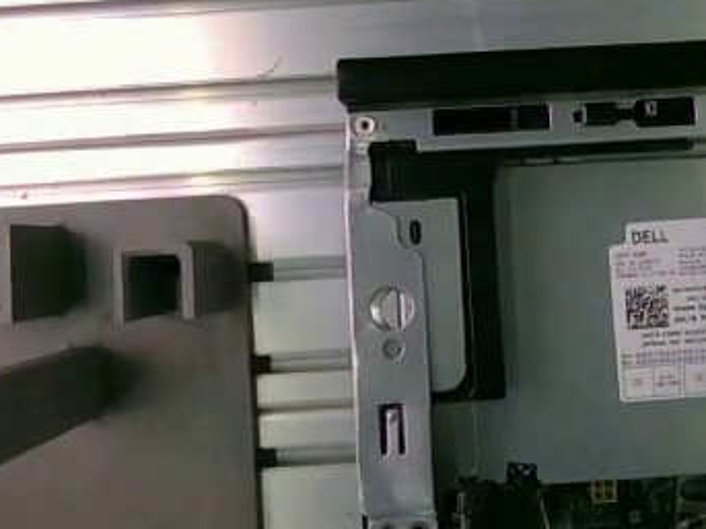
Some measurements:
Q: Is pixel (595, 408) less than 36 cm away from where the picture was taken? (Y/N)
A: Y.
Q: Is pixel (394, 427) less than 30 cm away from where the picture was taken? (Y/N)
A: Y.
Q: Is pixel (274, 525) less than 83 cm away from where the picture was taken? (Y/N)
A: Y.
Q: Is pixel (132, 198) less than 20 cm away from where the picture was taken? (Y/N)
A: N.
